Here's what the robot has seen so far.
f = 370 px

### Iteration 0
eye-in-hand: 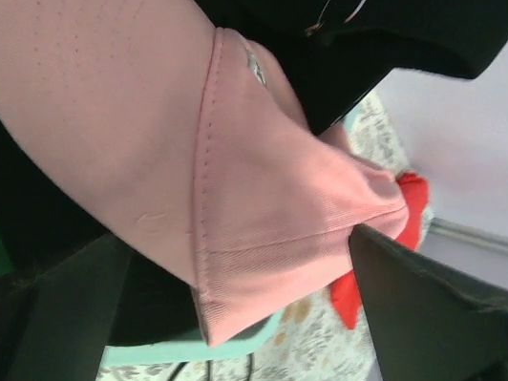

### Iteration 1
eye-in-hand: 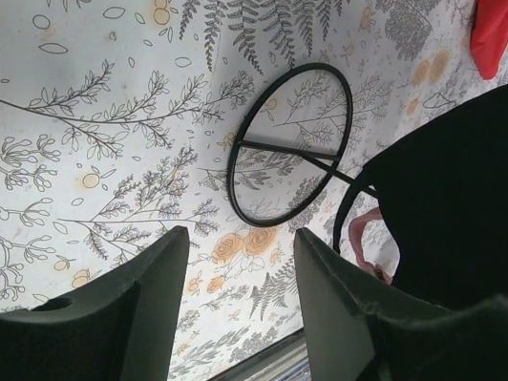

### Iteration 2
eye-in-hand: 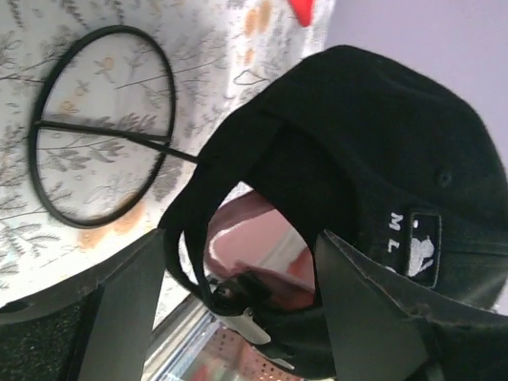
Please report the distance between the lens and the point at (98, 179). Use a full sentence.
In camera coordinates, the point at (98, 179) has a depth of 265 millimeters.
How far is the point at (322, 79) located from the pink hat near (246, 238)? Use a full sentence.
The point at (322, 79) and the pink hat near (246, 238) sit about 92 millimeters from each other.
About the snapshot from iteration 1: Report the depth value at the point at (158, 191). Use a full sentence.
From the lens, the point at (158, 191) is about 233 millimeters away.
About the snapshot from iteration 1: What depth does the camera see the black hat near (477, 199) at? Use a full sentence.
The distance from the camera to the black hat near (477, 199) comes out to 205 millimeters.
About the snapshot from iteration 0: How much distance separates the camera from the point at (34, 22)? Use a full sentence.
The distance from the camera to the point at (34, 22) comes out to 112 millimeters.
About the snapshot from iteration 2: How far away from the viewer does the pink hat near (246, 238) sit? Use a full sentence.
The pink hat near (246, 238) lies at roughly 199 millimeters from the camera.
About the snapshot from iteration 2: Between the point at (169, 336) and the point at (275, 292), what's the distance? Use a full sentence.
Taking depth into account, the point at (169, 336) and the point at (275, 292) are 357 millimeters apart.
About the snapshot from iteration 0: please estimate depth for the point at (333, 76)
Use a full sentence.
From the lens, the point at (333, 76) is about 174 millimeters away.
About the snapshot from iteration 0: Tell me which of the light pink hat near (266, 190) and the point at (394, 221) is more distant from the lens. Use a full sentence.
Seen from the camera, of the light pink hat near (266, 190) and the point at (394, 221) the further one is the point at (394, 221).
